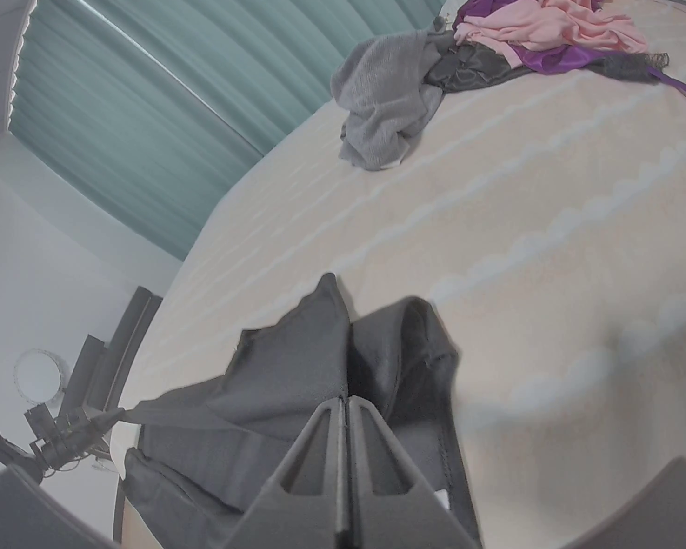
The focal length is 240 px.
Prompt: Calculate the distance from the surface at (445, 215) to the surface at (241, 281). (in inches) Leave out the unit.
Response: 12.6

Prompt: Ranking the surface at (175, 252) and the surface at (445, 215) by distance from the camera, which comes out farther?
Response: surface at (175, 252)

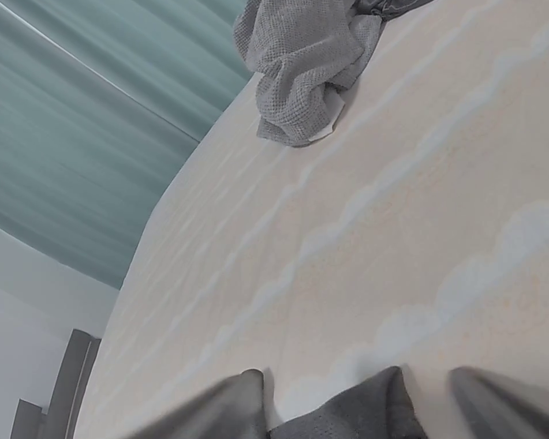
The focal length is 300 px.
Prompt: Calculate the distance from the surface at (548, 411) to the surface at (78, 179). (in inches) Leave out the unit.
Response: 91.7

Prompt: Ranking the surface at (548, 411) and the surface at (78, 179) by distance from the camera, which comes out farther?
Response: surface at (78, 179)

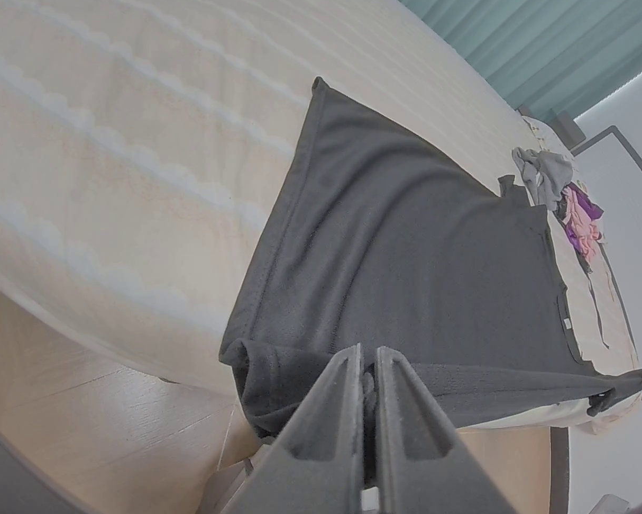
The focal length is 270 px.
Prompt: Calculate the distance from the surface at (339, 178) to the surface at (269, 24). (in inches) Leave out the unit.
Response: 10.3

Prompt: Ranking the surface at (281, 133) and the surface at (269, 24) by distance from the camera, which comes out farther?
Response: surface at (269, 24)

